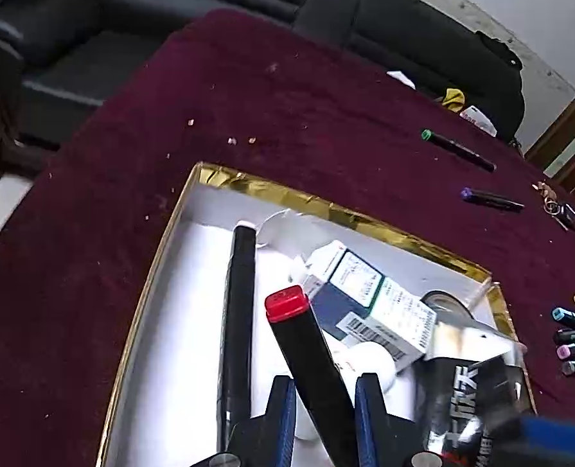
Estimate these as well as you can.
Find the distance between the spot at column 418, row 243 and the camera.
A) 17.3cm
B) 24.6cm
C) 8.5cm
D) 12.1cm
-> B
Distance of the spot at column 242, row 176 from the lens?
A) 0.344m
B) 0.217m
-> B
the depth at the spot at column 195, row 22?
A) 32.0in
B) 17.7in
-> B
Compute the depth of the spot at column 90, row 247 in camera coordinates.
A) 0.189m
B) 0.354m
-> A
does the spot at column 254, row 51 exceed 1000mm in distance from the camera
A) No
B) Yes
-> A
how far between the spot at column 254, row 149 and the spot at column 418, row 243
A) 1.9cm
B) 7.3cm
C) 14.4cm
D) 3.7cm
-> C
